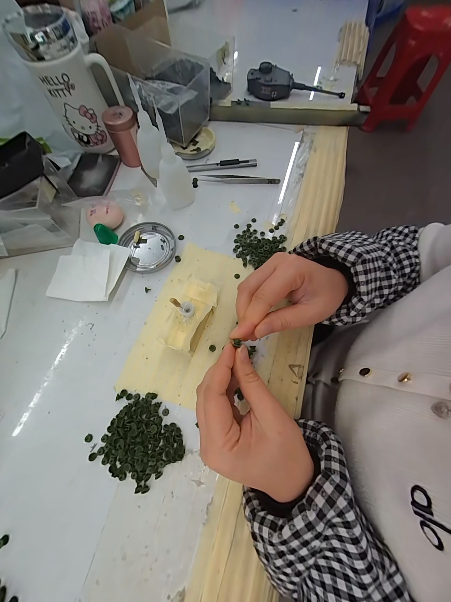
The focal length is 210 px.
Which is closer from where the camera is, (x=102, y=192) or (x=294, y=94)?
(x=102, y=192)

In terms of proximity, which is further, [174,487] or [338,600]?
[174,487]

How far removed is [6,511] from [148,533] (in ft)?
0.449

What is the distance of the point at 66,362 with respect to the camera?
242 millimetres

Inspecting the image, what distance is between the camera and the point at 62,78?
0.890ft

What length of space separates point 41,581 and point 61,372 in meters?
0.172

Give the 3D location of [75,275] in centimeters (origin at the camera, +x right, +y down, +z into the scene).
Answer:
(-19.8, -3.3, 27.5)

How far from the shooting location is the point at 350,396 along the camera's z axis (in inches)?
8.48

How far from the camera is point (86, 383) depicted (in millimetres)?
235

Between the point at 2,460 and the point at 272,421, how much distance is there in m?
0.274

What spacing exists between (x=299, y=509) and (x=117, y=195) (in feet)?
1.297

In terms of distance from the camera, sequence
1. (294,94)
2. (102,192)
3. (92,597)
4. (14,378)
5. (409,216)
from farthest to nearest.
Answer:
(409,216) → (294,94) → (102,192) → (14,378) → (92,597)

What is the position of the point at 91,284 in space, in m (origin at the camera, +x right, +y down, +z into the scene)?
(-0.171, -0.021, 0.265)

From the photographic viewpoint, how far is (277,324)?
179 millimetres

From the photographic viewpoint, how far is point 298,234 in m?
0.293

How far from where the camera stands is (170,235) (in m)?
0.298

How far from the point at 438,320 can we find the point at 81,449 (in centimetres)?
36.0

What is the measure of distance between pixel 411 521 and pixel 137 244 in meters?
0.372

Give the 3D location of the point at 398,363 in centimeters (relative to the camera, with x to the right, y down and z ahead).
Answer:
(15.9, 5.7, 19.2)

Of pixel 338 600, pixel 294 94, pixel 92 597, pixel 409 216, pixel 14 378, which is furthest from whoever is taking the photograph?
pixel 409 216

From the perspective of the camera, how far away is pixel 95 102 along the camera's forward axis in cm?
31.4

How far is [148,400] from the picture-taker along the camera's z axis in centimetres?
22.3
